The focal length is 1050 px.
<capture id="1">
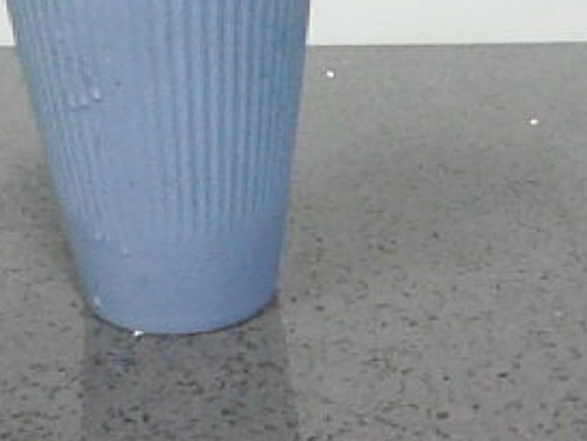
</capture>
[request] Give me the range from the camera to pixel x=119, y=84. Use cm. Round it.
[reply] ~24 centimetres
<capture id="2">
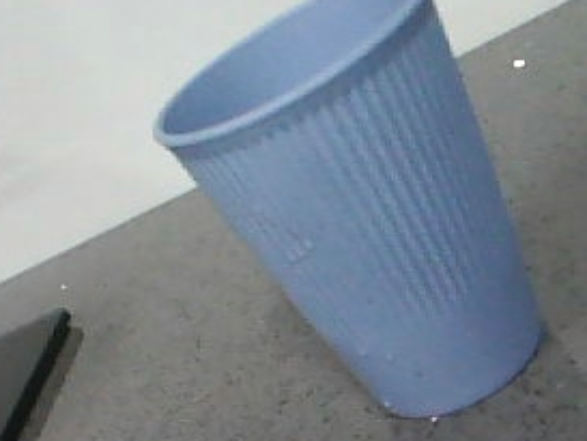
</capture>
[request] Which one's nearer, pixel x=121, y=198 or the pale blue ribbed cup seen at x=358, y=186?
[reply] The pale blue ribbed cup seen at x=358, y=186
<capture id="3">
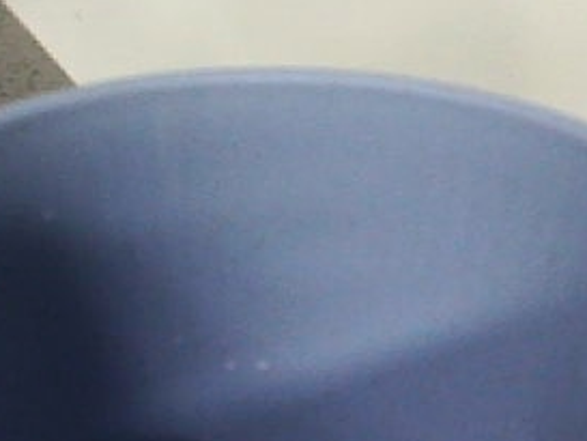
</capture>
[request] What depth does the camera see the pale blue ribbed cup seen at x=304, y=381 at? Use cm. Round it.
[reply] ~13 centimetres
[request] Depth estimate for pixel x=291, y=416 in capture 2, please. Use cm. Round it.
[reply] ~34 centimetres
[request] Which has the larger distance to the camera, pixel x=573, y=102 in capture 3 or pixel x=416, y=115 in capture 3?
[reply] Pixel x=573, y=102 in capture 3
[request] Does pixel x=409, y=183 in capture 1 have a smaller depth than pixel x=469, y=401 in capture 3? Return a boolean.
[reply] False
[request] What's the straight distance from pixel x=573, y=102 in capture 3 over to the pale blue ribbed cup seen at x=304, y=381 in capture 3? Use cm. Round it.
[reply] ~26 centimetres
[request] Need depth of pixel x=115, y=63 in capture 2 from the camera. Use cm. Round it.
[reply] ~58 centimetres
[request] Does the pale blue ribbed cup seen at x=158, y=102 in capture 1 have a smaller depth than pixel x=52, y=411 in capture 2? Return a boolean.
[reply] True
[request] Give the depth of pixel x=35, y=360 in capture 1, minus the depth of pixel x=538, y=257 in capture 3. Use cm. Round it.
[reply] 16 centimetres
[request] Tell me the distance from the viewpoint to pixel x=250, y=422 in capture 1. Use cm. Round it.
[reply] ~25 centimetres
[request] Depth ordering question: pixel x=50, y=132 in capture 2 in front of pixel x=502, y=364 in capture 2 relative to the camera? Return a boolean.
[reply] False
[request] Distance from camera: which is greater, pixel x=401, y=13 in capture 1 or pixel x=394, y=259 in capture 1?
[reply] Pixel x=401, y=13 in capture 1
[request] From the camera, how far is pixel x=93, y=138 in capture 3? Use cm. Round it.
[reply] ~11 centimetres
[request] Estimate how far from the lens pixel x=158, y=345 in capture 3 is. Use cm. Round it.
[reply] ~13 centimetres
